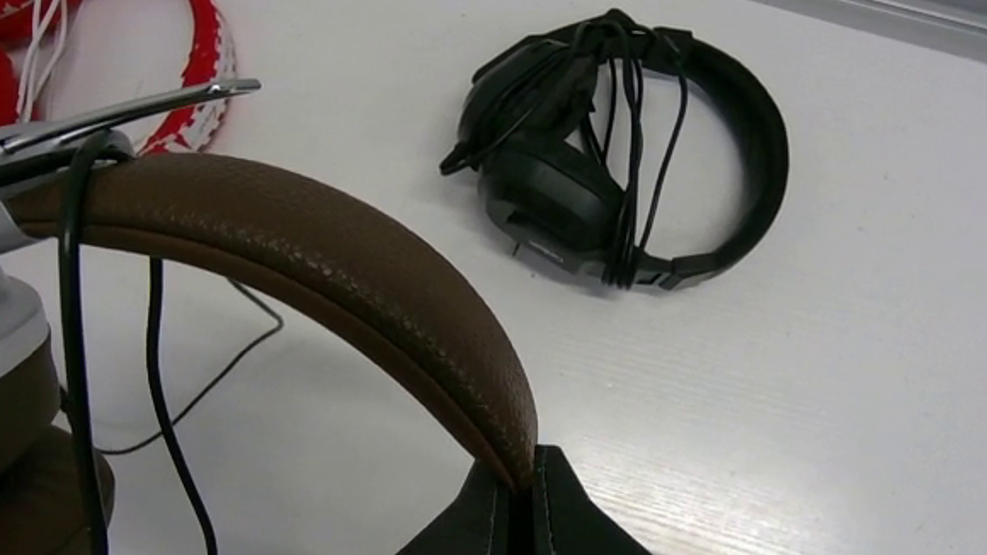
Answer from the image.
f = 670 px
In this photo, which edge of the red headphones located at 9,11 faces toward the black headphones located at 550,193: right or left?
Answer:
right
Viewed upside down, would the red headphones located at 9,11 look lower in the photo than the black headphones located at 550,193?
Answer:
yes
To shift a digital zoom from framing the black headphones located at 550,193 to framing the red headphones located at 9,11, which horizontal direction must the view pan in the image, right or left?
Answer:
left
